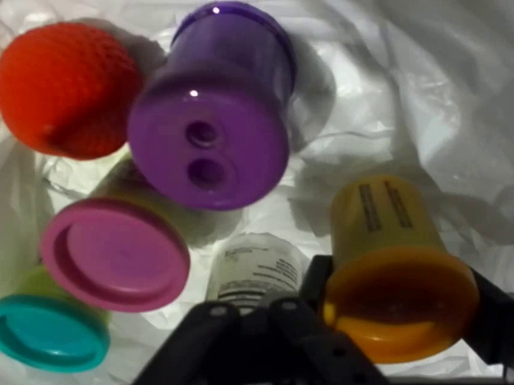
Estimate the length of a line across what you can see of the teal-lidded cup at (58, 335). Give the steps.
Real size ~ 4.9 cm
Edge pixels: (5, 296), (99, 365)
Size in pixels = sqrt((99 - 5)**2 + (365 - 296)**2) = 117 px
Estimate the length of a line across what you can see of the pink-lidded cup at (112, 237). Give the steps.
Real size ~ 5.0 cm
Edge pixels: (74, 203), (178, 296)
Size in pixels = sqrt((178 - 74)**2 + (296 - 203)**2) = 140 px
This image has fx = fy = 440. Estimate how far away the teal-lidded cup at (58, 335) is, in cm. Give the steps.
Depth = focal length * real size / size in pixels = 440 * 4.9 / 117 = 18.4 cm
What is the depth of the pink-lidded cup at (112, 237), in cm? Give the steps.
Depth = focal length * real size / size in pixels = 440 * 5.0 / 140 = 15.7 cm
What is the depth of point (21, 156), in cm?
17.6
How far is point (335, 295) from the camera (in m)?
0.138
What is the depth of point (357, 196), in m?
0.168
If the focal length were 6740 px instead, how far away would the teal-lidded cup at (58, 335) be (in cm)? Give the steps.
Depth = focal length * real size / size in pixels = 6740 * 4.9 / 117 = 282.3 cm
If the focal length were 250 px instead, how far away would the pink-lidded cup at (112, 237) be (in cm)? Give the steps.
Depth = focal length * real size / size in pixels = 250 * 5.0 / 140 = 8.9 cm
